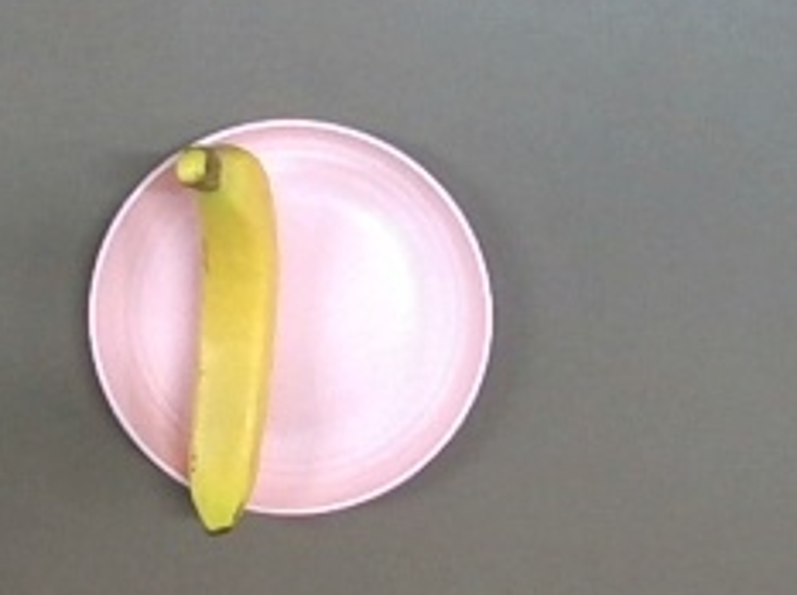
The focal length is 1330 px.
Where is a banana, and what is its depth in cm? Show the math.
Location: (227, 176)
Opposite edges: (224, 145), (240, 514)
Span in the image = sqrt((240 - 224)**2 + (514 - 145)**2) = 369 px
Real span ~ 18.0 cm
Distance from the camera = focal length * real span / span in the image = 1330 * 18.0 / 369 = 64.9 cm
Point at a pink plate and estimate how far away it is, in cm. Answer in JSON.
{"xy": [381, 261], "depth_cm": 66.2}
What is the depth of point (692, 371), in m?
0.681
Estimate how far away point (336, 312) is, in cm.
66.5
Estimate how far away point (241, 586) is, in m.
0.693
